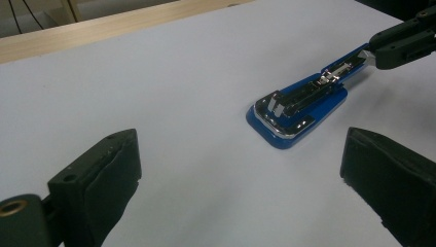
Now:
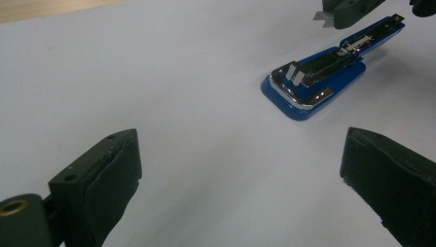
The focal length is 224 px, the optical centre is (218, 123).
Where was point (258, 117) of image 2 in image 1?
[243, 148]
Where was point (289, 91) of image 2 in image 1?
[272, 121]
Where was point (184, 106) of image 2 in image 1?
[171, 139]
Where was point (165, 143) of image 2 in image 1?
[151, 177]
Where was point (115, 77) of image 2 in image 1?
[106, 112]
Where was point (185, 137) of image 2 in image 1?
[171, 170]
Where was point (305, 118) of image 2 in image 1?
[289, 147]
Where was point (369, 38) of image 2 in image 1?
[348, 66]
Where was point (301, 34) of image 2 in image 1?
[286, 62]
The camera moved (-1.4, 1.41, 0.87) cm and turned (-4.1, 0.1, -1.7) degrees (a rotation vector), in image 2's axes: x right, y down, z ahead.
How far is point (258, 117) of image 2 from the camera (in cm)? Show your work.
Match in image 1: (243, 148)
Lens distortion: small
With the camera's turn undone = (243, 148) rotated by (4.1, -0.1, 1.7) degrees = (242, 133)
Shift in x = 242 − 258 = -16 px
Pixels from centre = 242 − 218 = 24 px
Depth = (focal length × move right − pixels from centre × move ahead) / shift = (224 × (-1.4) − 24 × 0.87) / (-16) = (-313.6 − 20.88) / (-16) = -334.48 / (-16) = 20.9 cm
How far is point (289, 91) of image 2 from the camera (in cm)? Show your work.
Match in image 1: (272, 121)
Lens distortion: small
With the camera's turn undone = (272, 121) rotated by (4.1, -0.1, 1.7) degrees = (272, 107)
Shift in x = 272 − 289 = -17 px
Pixels from centre = 272 − 218 = 54 px
Depth = (focal length × move right − pixels from centre × move ahead) / shift = (224 × (-1.4) − 54 × 0.87) / (-17) = (-313.6 − 46.98) / (-17) = -360.58 / (-17) = 21.2 cm
